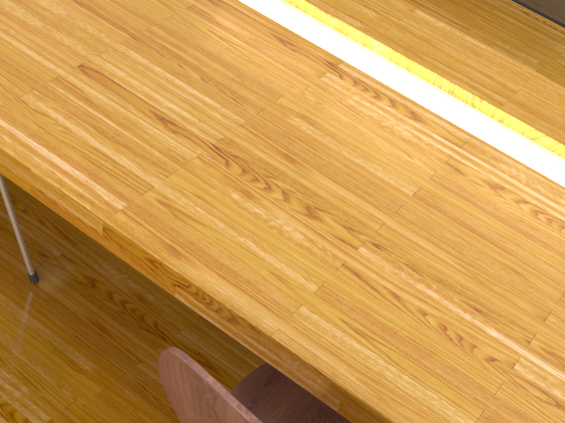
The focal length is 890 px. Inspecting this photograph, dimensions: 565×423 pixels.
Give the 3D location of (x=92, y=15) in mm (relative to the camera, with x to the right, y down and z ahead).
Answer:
(-292, -301, 1384)

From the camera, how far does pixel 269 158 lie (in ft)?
4.00

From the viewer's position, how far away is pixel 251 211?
1.14 meters

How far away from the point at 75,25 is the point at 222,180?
0.38 metres

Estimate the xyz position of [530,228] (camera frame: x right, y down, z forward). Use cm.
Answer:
(34, 2, 121)

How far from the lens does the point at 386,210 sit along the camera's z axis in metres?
1.19

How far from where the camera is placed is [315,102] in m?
1.33

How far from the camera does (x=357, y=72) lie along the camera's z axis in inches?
55.2

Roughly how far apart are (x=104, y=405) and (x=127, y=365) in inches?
3.8

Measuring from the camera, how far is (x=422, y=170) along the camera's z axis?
1259mm

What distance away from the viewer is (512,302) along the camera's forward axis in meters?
1.11

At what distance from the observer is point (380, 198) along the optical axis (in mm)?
1202

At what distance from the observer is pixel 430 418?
0.96 meters

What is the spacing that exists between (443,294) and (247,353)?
2.32 ft

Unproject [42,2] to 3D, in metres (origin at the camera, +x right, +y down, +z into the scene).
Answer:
(-0.37, -0.32, 1.38)

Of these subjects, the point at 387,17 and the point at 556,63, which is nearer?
the point at 387,17

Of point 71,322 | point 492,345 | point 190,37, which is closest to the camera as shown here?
point 492,345

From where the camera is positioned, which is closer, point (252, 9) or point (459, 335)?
point (459, 335)

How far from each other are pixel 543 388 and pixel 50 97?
0.75 metres

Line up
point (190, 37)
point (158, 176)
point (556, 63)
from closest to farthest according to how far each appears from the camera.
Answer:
point (158, 176), point (190, 37), point (556, 63)

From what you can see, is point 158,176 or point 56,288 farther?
point 56,288

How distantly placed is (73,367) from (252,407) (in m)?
0.57

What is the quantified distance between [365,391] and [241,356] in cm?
77
